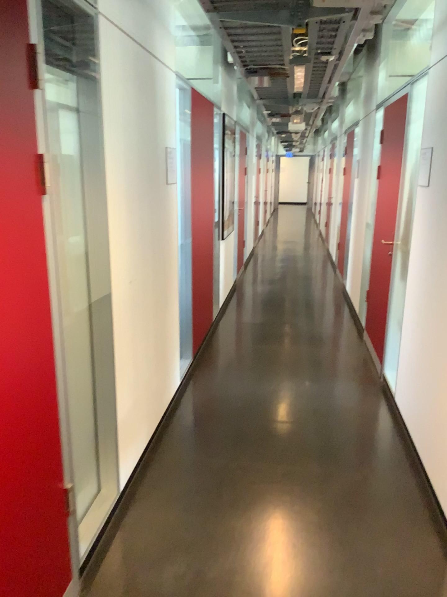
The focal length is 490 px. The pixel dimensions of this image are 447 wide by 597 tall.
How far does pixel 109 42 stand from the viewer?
193 cm

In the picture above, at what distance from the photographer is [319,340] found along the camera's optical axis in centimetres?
468

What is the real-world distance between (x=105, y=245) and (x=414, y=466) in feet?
6.65

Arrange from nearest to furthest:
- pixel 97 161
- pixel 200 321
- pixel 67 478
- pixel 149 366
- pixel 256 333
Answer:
pixel 67 478 < pixel 97 161 < pixel 149 366 < pixel 200 321 < pixel 256 333

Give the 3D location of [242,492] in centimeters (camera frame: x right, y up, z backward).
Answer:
(10, -100, -249)

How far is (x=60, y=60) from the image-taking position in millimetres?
1810

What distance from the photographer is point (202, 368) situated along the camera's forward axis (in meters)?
4.00

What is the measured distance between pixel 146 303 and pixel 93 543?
3.78 ft

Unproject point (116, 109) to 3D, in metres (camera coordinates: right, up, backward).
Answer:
(-0.44, 0.75, -2.03)

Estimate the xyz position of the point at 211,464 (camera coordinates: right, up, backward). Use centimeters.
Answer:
(-6, -95, -272)

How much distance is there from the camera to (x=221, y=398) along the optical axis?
3486 mm

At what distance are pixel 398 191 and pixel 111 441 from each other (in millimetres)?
2659

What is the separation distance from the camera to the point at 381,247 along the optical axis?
13.1ft

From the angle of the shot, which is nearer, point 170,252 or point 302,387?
point 170,252

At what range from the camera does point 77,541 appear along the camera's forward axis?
1846 millimetres

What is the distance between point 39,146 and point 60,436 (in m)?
0.92

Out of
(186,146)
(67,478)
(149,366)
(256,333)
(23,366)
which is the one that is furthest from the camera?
(256,333)

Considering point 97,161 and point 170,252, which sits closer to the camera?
point 97,161

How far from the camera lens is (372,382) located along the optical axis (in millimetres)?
3766

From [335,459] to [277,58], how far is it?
2.57 m

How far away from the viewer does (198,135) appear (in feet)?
12.4

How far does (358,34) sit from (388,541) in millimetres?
2707

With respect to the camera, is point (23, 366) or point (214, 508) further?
point (214, 508)
